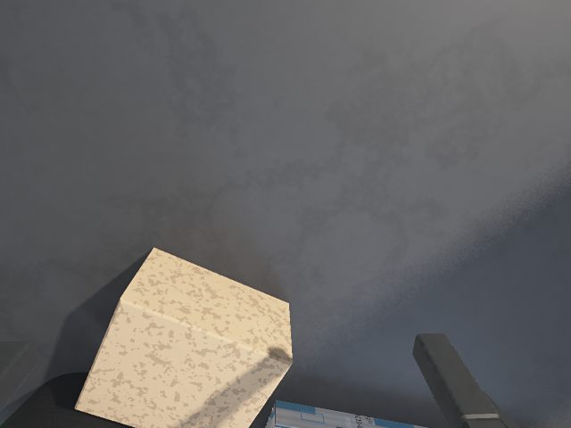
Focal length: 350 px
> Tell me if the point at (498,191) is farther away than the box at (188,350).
Yes
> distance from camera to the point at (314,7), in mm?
121 millimetres
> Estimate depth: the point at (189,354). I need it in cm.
12.9 centimetres
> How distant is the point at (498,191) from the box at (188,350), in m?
0.140 metres
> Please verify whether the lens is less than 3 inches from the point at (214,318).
No
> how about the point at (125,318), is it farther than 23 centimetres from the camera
No
